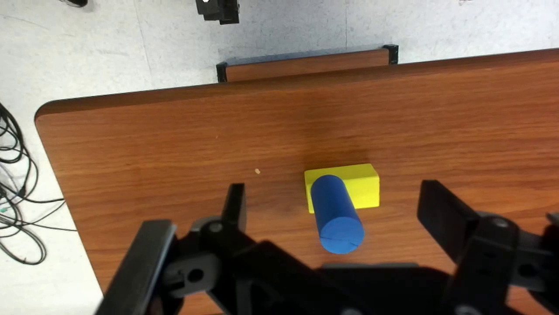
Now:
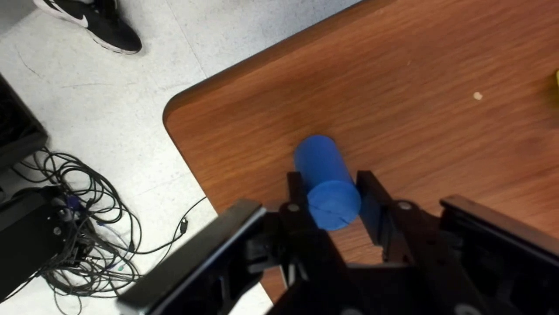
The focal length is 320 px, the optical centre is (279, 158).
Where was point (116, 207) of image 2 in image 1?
[16, 149]
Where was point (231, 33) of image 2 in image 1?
[182, 24]
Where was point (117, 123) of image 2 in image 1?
[41, 67]
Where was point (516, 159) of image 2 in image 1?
[277, 217]
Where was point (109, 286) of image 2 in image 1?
out of view
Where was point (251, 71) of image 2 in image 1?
[108, 107]
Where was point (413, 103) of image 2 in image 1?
[216, 162]
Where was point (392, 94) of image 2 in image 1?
[203, 153]
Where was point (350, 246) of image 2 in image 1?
hidden
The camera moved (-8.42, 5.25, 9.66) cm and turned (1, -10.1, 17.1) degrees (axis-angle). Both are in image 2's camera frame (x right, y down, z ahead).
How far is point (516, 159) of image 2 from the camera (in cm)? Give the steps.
Match in image 1: (277, 217)
Lens distortion: small
Corrected for the turn = (277, 217) rotated by (-1, 10.1, -17.1) degrees = (352, 213)
Shift in x = 352 − 516 = -164 px
Pixels from centre = 352 − 279 = 73 px
Depth = (focal length × move right − pixels from centre × move ahead) ÷ shift = (320 × (-8.42) − 73 × 9.66) ÷ (-164) = (-2694.4 − 705.18) ÷ (-164) = -3399.58 ÷ (-164) = 20.7 cm
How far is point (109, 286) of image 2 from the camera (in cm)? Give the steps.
Match in image 1: out of view, so can't triangulate
Depth ≈ 130.5 cm
